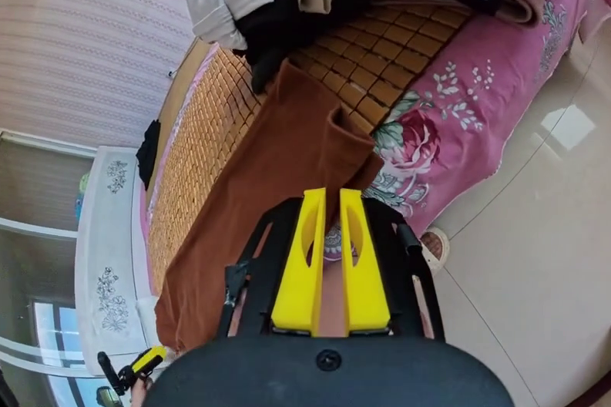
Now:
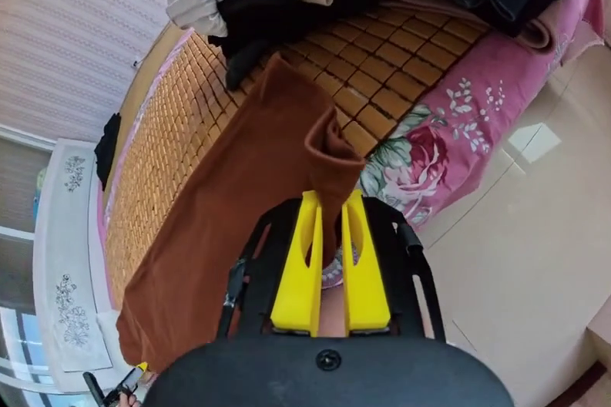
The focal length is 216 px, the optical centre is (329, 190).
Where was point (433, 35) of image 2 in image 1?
[421, 25]
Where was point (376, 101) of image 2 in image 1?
[372, 92]
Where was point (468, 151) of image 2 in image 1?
[459, 130]
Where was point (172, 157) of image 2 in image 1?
[210, 155]
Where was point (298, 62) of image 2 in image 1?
[309, 65]
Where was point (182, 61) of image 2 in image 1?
[214, 70]
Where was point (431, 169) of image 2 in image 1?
[423, 149]
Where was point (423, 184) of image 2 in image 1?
[417, 162]
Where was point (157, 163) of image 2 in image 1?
[196, 161]
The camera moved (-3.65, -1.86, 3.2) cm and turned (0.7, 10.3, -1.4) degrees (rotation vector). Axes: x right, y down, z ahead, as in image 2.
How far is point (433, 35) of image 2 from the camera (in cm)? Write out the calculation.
Same point in image 1: (421, 25)
Lens distortion: too large to triangulate
Depth by eye ≈ 17.9 cm
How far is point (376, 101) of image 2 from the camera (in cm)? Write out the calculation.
Same point in image 1: (372, 92)
Lens distortion: too large to triangulate
Depth by eye ≈ 20.2 cm
